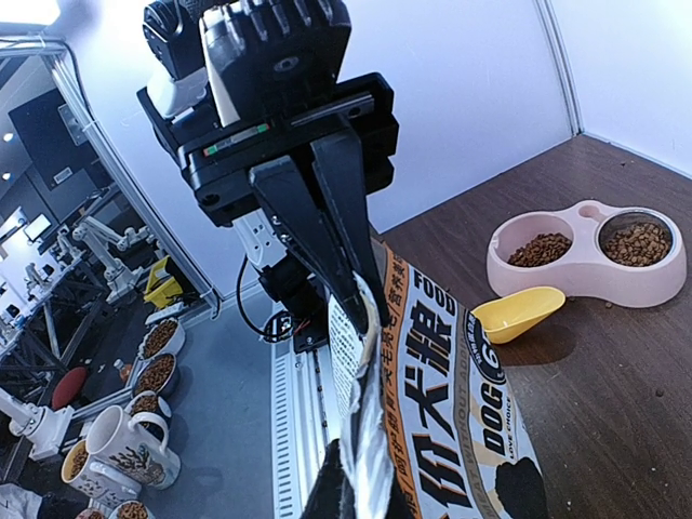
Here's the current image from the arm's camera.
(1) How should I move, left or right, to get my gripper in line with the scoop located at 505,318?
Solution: Right, as far as I can tell.
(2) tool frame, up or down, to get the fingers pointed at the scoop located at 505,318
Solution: In the gripper's frame, pointing straight at the scoop located at 505,318 requires the gripper to move down.
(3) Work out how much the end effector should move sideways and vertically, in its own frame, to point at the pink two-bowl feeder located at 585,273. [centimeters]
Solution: It's 29.9 cm right and 9.5 cm down in the gripper's frame.
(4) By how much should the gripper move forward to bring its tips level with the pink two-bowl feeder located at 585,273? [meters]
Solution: 0.303 m in the pointing direction.
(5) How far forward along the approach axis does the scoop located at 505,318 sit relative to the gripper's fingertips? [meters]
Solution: 0.293 m or so.
